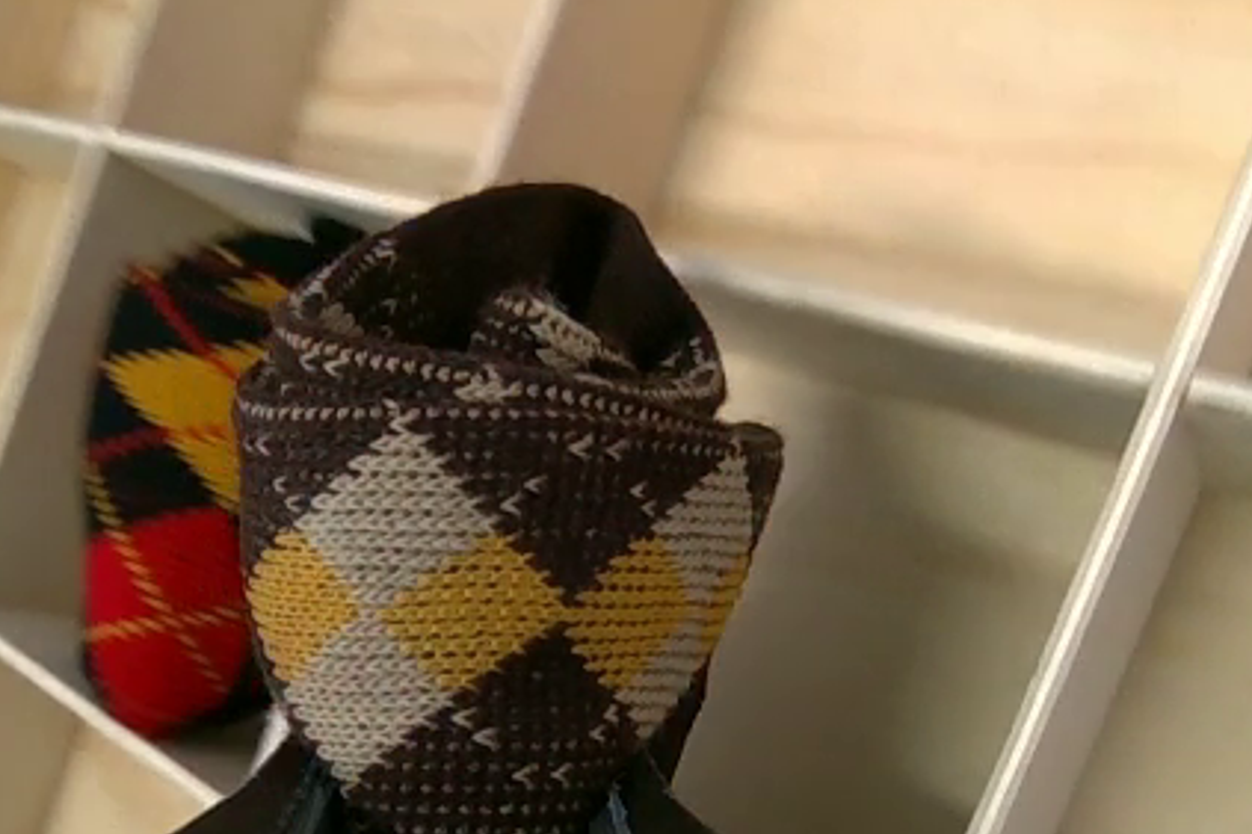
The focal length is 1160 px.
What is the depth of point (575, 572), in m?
0.11
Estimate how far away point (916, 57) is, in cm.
19.7
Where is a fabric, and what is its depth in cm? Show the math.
Location: (164, 613)
Edges: (138, 729), (241, 234)
Span in the image = √((241 - 138)² + (729 - 234)²) = 506 px
Actual span ≈ 9.4 cm
Distance from the camera = focal length · actual span / span in the image = 1160 · 9.4 / 506 = 21.5 cm
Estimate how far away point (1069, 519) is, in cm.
17.4
